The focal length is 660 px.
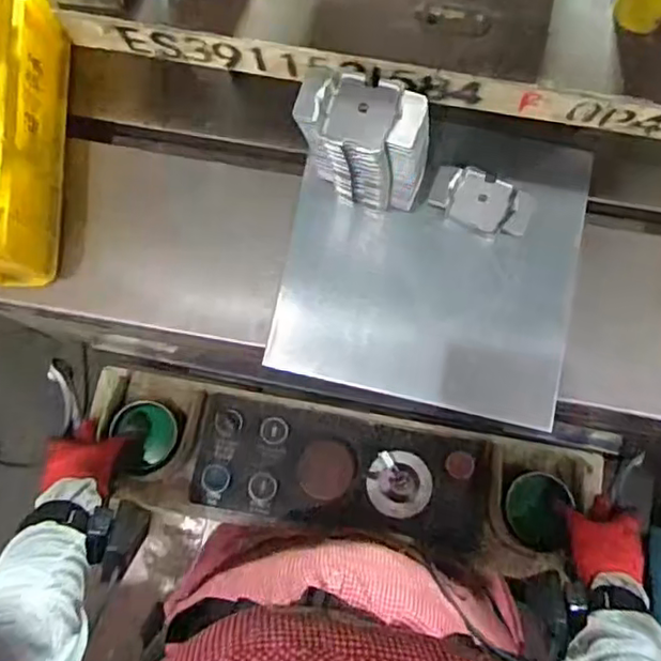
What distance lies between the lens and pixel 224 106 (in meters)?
0.651

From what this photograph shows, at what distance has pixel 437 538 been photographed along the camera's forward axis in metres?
0.696

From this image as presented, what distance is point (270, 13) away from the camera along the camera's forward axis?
1.701 ft

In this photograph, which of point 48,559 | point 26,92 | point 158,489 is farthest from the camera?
point 158,489

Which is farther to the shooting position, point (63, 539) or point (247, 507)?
point (247, 507)

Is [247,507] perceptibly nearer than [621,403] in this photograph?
No

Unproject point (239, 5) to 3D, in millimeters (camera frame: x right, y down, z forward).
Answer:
(-71, -253, 519)

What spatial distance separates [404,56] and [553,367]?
29.7 cm

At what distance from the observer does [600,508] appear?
70.6 cm

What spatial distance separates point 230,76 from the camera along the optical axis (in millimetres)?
638

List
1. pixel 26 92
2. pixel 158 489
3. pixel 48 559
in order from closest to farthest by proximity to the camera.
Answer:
pixel 48 559, pixel 26 92, pixel 158 489

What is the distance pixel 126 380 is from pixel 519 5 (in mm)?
529

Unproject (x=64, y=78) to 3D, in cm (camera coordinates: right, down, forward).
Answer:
(-25.6, -24.3, 64.0)

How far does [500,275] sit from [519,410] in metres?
0.124

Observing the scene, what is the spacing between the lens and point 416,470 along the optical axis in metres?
0.708

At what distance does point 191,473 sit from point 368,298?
0.281 m

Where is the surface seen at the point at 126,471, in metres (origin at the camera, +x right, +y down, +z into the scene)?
(-0.208, 0.143, 0.677)

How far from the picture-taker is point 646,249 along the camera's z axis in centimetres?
61.1

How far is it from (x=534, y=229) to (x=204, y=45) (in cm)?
32.9

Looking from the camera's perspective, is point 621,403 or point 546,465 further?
point 546,465

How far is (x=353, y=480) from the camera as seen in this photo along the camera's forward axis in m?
0.710

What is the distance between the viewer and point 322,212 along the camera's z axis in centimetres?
62.0
